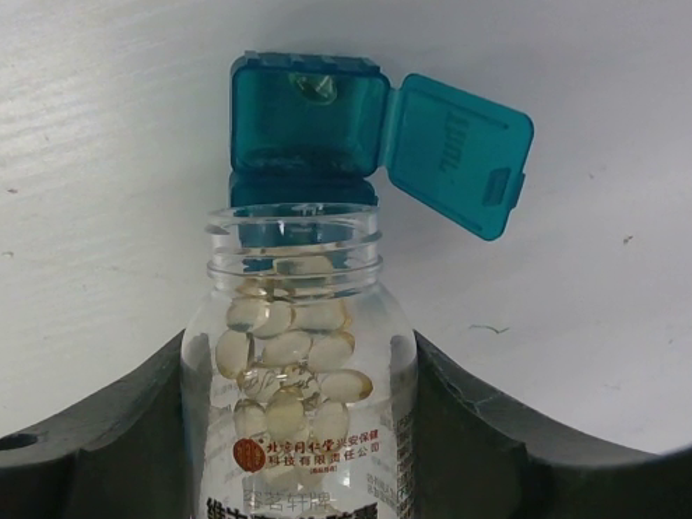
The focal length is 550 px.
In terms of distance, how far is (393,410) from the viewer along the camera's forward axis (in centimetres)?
10.6

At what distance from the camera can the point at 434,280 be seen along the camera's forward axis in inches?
7.77

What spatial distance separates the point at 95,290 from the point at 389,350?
10.6cm

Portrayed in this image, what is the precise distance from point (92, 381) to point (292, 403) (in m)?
0.119

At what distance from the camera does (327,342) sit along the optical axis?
0.103 meters

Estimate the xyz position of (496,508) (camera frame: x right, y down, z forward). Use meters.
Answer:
(0.020, 0.033, 0.071)

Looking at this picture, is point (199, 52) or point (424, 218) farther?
point (424, 218)

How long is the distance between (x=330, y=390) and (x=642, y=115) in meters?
0.145

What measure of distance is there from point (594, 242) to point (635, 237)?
1.7 cm

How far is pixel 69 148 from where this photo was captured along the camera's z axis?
143 millimetres

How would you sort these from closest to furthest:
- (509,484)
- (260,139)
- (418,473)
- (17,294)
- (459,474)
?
(509,484), (459,474), (418,473), (260,139), (17,294)

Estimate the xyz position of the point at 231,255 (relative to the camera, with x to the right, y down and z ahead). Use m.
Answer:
(-0.022, -0.001, 0.106)

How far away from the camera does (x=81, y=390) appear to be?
0.187 m

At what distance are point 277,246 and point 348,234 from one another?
0.014m

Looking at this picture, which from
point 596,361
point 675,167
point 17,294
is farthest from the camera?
point 596,361

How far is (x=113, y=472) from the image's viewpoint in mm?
71

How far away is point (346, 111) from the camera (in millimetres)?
136

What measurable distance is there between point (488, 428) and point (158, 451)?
0.056 m

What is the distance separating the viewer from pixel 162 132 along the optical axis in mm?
147

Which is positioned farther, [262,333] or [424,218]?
[424,218]

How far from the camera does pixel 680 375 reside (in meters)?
0.264

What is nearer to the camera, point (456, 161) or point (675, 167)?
point (456, 161)

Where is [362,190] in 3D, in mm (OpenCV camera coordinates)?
(4, -18, 146)
